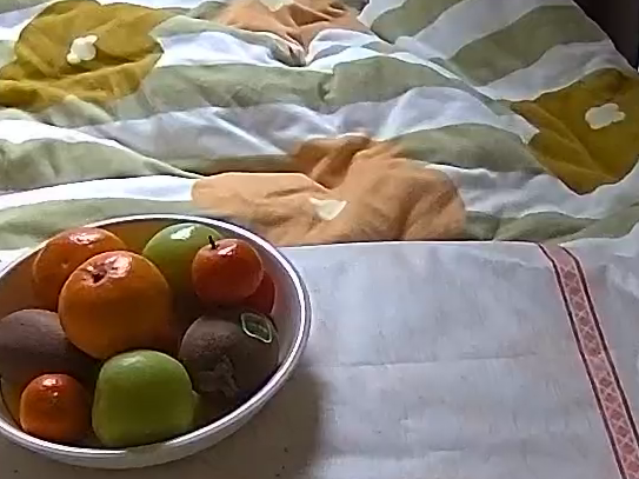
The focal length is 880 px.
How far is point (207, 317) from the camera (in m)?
0.469
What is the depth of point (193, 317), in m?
0.486
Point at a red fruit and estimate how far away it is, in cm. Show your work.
Pixel: (226, 271)
Opposite edges: (193, 290), (259, 257)
Apparent size = sqrt((259 - 193)^2 + (290 - 257)^2) = 74 px
Actual size: about 4.0 cm
Depth = focal length * actual size / apparent size = 880 * 4.0 / 74 = 47.6 cm
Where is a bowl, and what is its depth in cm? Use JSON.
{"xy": [11, 292], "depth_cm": 52.2}
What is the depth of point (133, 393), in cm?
42.1
